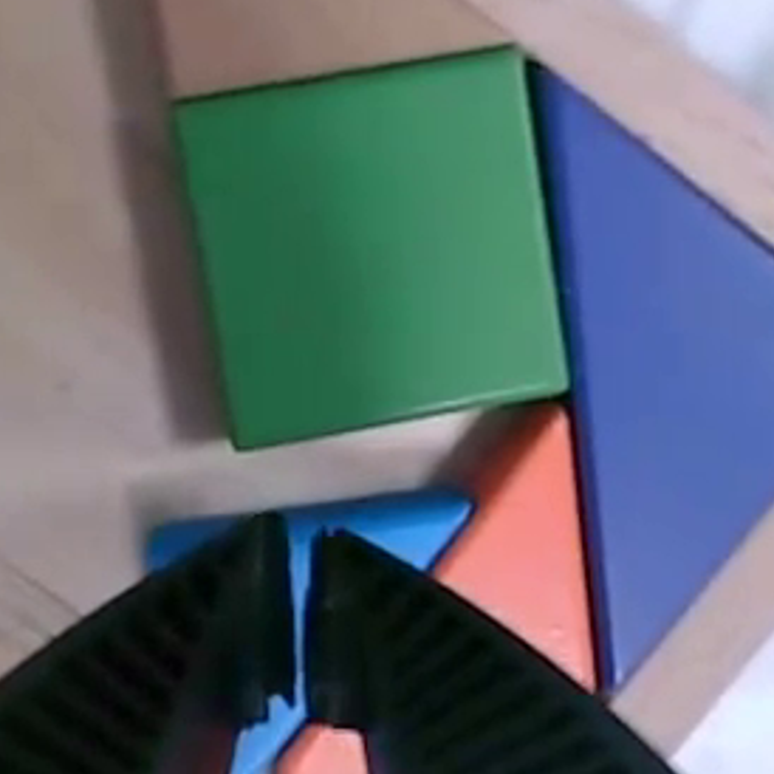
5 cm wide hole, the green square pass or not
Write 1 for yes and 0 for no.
1
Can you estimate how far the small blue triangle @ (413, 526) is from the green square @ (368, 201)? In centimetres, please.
approx. 3.4 cm
